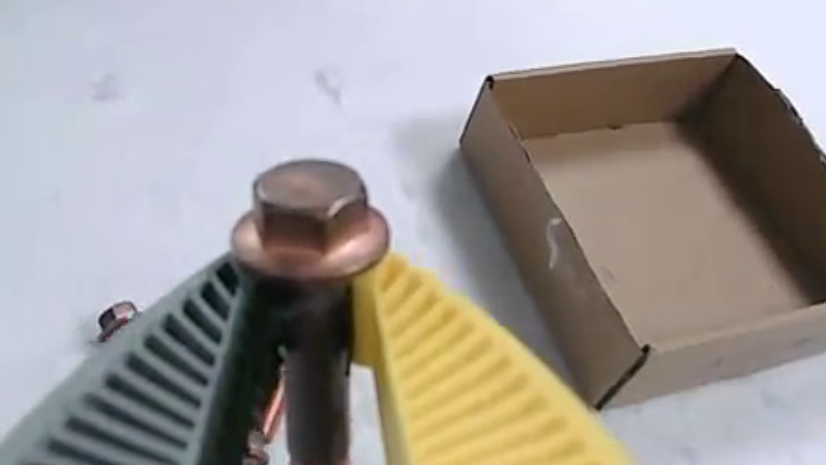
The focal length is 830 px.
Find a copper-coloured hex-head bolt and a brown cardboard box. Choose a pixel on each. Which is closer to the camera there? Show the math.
Copper-coloured hex-head bolt: at (310, 228), depth ≈ 11.2 cm
Brown cardboard box: at (689, 239), depth ≈ 41.2 cm
Depths: 11.2 < 41.2
Closer to the camera: copper-coloured hex-head bolt
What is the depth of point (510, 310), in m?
0.367
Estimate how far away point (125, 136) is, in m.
0.397
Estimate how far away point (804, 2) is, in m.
0.576
